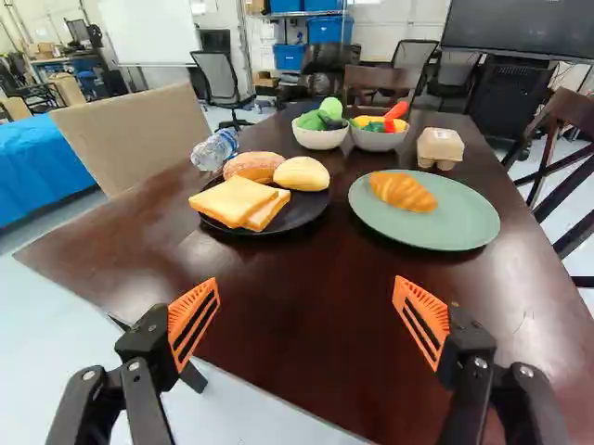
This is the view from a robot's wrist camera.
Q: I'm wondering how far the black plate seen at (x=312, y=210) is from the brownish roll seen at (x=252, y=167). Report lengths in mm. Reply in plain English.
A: The vector from the brownish roll seen at (x=252, y=167) to the black plate seen at (x=312, y=210) has a length of 160 mm.
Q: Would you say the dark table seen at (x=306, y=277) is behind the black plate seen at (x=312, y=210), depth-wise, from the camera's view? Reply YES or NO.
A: NO
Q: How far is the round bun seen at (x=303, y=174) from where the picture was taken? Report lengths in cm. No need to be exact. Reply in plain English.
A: From where the picture was taken, the round bun seen at (x=303, y=174) is about 43 cm away.
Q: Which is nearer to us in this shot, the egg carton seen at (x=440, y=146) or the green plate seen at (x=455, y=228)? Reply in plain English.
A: Of the egg carton seen at (x=440, y=146) and the green plate seen at (x=455, y=228), the shallower in depth is the green plate.
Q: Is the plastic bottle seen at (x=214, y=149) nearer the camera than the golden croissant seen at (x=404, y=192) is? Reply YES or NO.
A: NO
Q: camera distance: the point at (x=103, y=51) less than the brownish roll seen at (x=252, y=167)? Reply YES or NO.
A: NO
